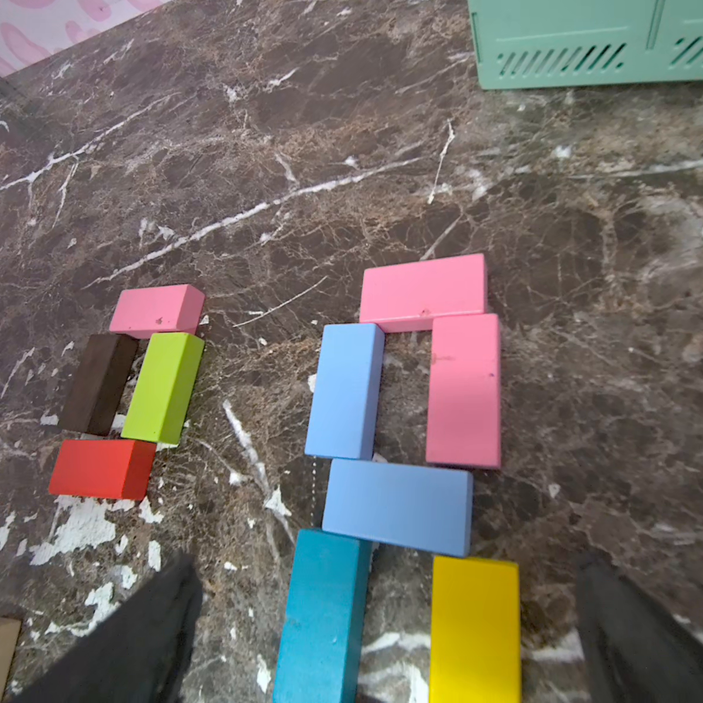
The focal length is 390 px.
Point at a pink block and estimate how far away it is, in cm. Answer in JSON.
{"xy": [465, 401], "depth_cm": 16.4}
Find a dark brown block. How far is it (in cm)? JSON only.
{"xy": [109, 350], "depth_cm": 25.4}
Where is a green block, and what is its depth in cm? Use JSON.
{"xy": [156, 413], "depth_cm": 22.2}
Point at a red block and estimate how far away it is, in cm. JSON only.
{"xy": [102, 467], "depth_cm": 22.3}
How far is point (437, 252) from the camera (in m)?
0.209
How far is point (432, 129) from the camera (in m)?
0.237
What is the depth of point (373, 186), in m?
0.240
